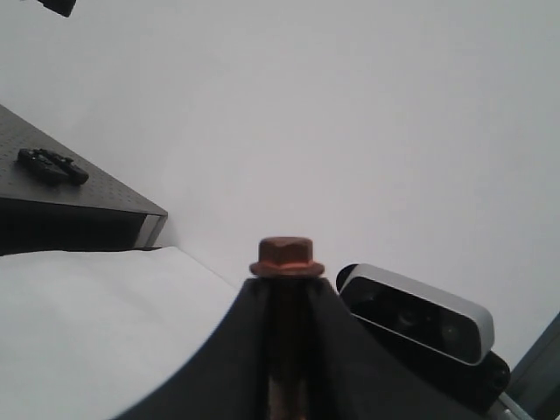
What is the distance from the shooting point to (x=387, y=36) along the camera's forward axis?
0.768 metres

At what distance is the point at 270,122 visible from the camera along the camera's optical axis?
0.832 metres

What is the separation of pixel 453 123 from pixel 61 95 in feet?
2.852

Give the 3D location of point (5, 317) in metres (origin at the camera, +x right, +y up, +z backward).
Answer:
(-0.265, -0.121, -0.421)

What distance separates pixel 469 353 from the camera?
202mm

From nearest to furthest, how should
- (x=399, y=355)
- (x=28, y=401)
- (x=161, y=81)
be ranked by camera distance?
1. (x=399, y=355)
2. (x=28, y=401)
3. (x=161, y=81)

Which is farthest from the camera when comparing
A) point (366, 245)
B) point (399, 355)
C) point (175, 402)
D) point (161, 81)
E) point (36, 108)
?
point (36, 108)

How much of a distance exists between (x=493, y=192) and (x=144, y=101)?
0.708 m

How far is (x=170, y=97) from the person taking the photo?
3.017 feet

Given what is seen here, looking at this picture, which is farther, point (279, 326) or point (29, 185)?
point (29, 185)

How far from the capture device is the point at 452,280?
70.0cm

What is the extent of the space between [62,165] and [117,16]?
429 mm

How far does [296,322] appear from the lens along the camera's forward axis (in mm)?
107

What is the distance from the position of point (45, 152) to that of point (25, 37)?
521mm

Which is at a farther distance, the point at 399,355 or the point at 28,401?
the point at 28,401

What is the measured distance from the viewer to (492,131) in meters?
0.700

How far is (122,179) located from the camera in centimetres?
94.8

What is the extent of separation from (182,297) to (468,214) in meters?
0.473

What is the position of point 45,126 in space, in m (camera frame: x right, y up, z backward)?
(-0.561, 0.156, -1.043)

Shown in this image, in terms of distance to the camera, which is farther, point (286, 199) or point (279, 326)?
point (286, 199)

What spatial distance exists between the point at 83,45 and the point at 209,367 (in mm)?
1105

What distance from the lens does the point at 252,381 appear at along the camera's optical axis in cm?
7.1

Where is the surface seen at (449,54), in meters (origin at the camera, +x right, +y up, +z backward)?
(0.283, 0.230, -0.731)
